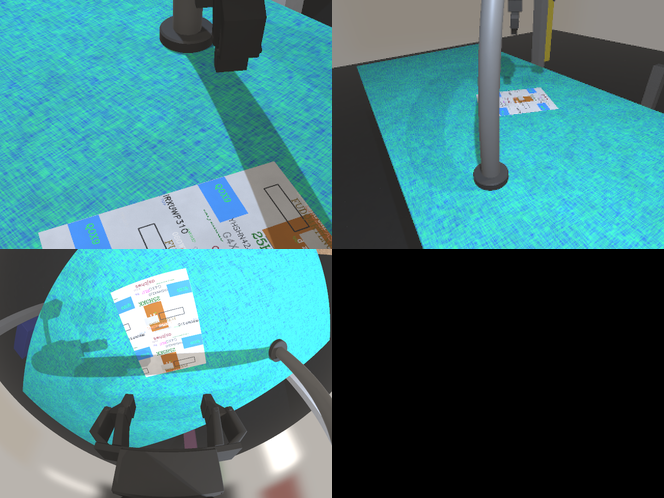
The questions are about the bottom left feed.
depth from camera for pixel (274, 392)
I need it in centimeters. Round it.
172 cm.

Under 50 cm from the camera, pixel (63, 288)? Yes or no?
Yes.

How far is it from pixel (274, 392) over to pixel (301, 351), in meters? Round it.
1.86 m.

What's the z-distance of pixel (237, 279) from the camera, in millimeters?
271 mm.

